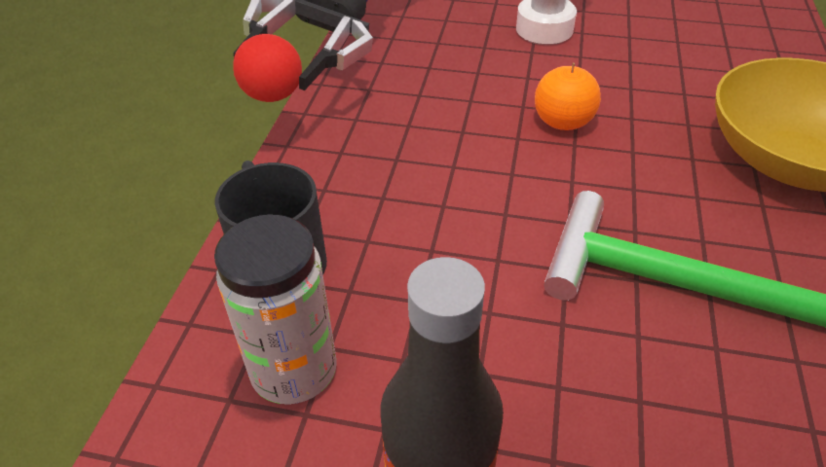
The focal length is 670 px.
what depth is the hammer @ (666, 269) at
No need to be exact.
Answer: It's roughly 55 cm from the lens.
quick check: the bottle @ (442, 376) or the jar @ (277, 306) closer to cam?
Answer: The bottle is nearer the lens.
How far away does the spot at (666, 232) sit from the point where this was shot? No need to be exact.
Answer: Somewhere near 60 cm.
Which is farther away in this picture, the spot at (729, 73) or the spot at (298, 316)?
Answer: That's the spot at (729, 73).
What's the distance to the spot at (502, 316) from the camera position? No need to be exact.
Answer: That's 54 cm.
Distance of the spot at (466, 122) from camera < 100 cm? Reply YES or NO.
Answer: YES
Figure out whether the spot at (52, 17) or the spot at (349, 223) is nearer the camera.
Answer: That would be the spot at (349, 223).
